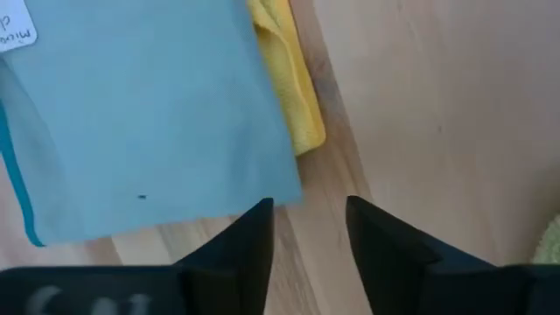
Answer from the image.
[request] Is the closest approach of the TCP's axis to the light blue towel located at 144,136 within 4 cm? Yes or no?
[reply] no
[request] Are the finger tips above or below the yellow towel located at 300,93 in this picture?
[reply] below
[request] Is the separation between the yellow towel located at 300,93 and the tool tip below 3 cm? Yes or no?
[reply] no
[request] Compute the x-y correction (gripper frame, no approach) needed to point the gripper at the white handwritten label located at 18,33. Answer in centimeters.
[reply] left 15.4 cm and up 6.8 cm
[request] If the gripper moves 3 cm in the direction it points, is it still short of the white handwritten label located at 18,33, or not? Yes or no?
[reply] yes
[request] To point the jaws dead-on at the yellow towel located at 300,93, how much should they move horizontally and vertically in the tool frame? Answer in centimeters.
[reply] left 0.2 cm and up 4.1 cm
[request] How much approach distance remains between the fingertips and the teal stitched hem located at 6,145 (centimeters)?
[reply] 6.4 cm
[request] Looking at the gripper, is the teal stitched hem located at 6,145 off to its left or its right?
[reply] left
